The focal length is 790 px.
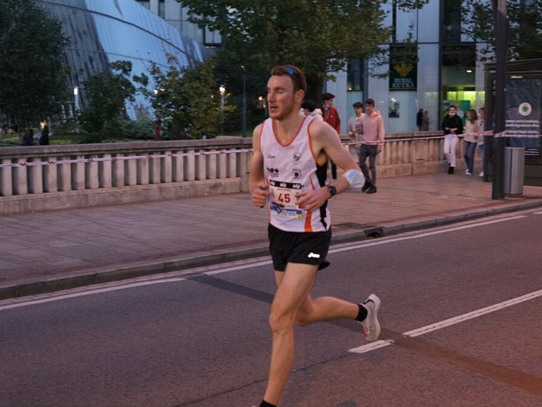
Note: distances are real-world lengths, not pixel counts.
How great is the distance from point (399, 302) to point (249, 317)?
4.77 ft

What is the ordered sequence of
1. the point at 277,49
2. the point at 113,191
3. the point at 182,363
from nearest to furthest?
the point at 182,363
the point at 113,191
the point at 277,49

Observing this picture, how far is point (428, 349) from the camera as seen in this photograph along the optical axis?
5.69m

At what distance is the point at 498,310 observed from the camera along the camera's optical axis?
6.90 metres

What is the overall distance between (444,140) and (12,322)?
54.0 ft

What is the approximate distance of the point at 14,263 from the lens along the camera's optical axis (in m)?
8.66

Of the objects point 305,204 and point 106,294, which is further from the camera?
point 106,294

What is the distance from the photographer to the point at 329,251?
9997mm

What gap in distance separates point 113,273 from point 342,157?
173 inches

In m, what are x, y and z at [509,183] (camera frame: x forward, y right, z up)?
(15.66, 4.75, 0.39)

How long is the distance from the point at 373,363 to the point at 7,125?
2725cm

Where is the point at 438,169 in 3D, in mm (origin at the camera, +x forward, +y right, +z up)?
(21344, 4534, 927)

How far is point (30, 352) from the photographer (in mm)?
5744

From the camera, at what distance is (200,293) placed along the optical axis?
7.69 metres

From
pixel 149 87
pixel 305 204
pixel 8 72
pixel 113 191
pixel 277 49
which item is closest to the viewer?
pixel 305 204

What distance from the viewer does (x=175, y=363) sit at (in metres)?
5.42

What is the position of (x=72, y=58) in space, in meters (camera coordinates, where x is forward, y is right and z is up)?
(43.35, -10.94, 7.99)

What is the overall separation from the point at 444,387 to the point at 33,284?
4441mm

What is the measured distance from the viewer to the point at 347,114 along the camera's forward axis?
45.6 metres

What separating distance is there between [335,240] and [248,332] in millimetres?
4629

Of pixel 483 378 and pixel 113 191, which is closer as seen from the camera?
pixel 483 378

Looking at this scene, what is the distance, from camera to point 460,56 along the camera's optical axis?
146 ft

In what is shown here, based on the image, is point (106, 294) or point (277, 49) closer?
point (106, 294)
